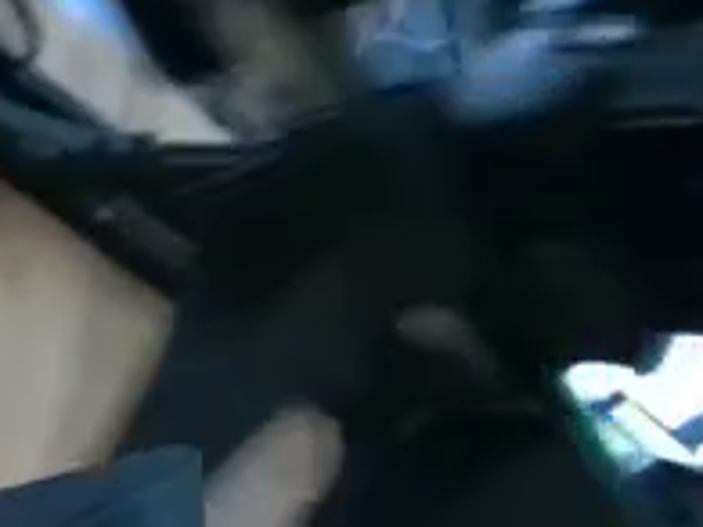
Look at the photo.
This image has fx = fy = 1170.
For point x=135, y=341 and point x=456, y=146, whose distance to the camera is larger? point x=135, y=341
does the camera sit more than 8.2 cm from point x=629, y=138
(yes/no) yes
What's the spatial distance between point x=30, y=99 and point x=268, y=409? roughly 44.8 cm
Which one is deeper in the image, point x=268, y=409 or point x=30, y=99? point x=30, y=99
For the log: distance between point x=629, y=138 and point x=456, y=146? roughly 2.9 cm
